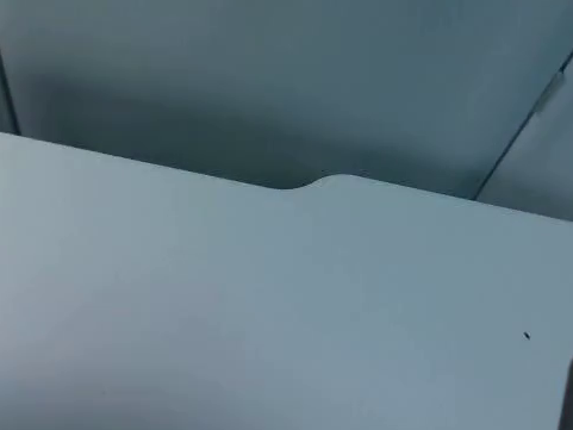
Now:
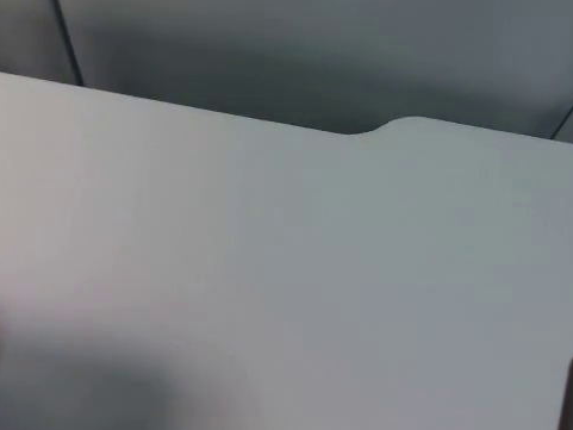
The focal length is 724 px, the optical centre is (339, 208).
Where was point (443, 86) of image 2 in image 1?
[372, 146]
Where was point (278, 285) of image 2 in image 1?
[204, 334]
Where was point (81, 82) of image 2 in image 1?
[17, 128]
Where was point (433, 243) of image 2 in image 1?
[357, 295]
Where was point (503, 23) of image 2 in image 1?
[426, 91]
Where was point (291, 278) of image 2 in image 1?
[217, 327]
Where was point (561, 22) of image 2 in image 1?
[479, 92]
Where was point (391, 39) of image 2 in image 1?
[323, 101]
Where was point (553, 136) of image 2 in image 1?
[475, 196]
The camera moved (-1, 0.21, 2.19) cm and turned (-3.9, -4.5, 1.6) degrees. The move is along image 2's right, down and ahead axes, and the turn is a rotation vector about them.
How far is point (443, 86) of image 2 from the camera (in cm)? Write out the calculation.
Match in image 1: (372, 146)
Lens distortion: small
With the camera's turn undone = (372, 146) rotated by (3.9, 4.5, -1.6) degrees = (427, 94)
Disparity in x = 427 - 443 = -16 px
Pixels from centre = 427 - 339 = 88 px
Depth = (focal length * move right - pixels from centre * move ahead) / disparity = (724 * (-1) - 88 * 2.19) / (-16) = (-724 - 192.72) / (-16) = -916.72 / (-16) = 57.3 cm
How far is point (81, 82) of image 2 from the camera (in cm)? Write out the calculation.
Match in image 1: (17, 128)
Lens distortion: small
With the camera's turn undone = (17, 128) rotated by (3.9, 4.5, -1.6) degrees = (78, 89)
Disparity in y = 89 - 82 = 7 px, too small to triangulate
Estimated depth ≈ 64.5 cm
